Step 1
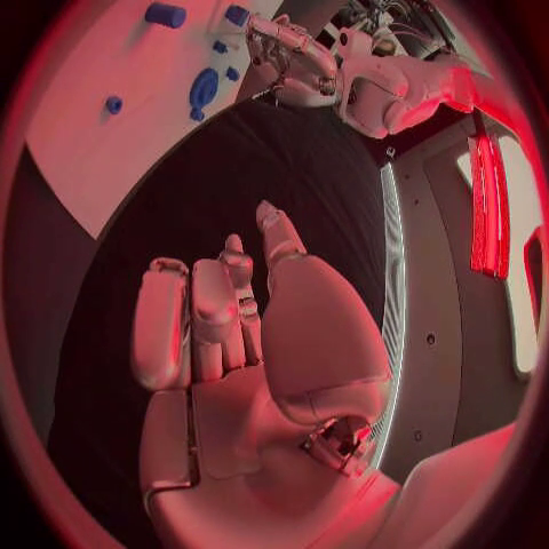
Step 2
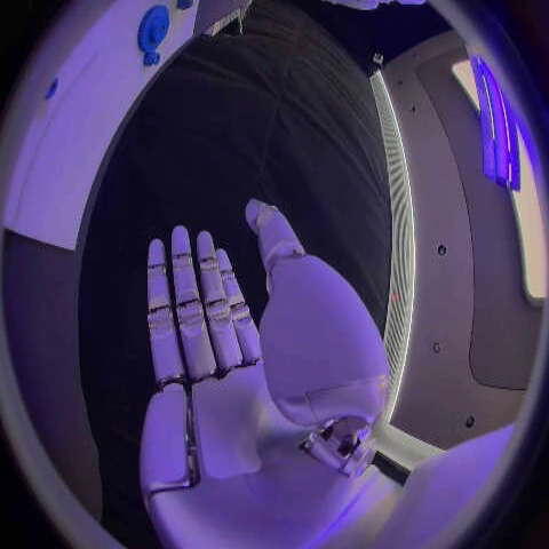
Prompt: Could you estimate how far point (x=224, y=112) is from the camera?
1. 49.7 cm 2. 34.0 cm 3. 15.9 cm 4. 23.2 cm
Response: 1

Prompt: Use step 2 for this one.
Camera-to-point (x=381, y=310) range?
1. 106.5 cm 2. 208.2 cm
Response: 1

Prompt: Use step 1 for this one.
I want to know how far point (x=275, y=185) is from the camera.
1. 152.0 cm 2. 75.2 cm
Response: 2

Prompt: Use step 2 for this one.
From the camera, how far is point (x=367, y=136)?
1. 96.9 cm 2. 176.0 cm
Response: 1

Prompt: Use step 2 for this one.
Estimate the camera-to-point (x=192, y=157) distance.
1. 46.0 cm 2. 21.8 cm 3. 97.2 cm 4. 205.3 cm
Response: 1

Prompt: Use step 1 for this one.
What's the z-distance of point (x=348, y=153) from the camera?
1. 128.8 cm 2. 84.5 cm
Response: 1

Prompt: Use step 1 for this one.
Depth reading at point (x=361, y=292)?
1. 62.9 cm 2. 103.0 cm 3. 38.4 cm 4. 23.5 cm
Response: 2

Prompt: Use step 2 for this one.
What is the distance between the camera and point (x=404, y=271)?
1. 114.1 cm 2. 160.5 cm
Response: 1

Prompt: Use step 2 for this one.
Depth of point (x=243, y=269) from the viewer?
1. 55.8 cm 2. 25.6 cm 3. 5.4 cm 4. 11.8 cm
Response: 1

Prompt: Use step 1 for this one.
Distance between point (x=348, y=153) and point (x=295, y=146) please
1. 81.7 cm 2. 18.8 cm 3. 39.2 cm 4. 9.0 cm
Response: 1

